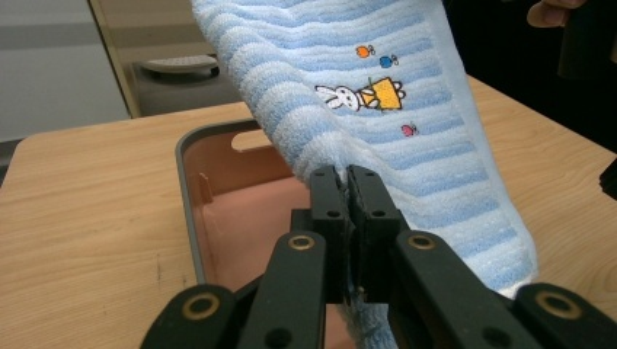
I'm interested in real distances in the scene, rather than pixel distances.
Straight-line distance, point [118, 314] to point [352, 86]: two hundred fifty-six millimetres.
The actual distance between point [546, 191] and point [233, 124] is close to four hundred millimetres.
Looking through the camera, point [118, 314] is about two hundred fifty-six millimetres away.
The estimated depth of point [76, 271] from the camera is two hundred eighty-two millimetres.
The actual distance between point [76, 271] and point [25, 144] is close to two hundred forty-five millimetres.
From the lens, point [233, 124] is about three hundred twenty-four millimetres away.
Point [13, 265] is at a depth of two hundred eighty-three millimetres.
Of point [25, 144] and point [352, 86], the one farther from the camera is point [25, 144].
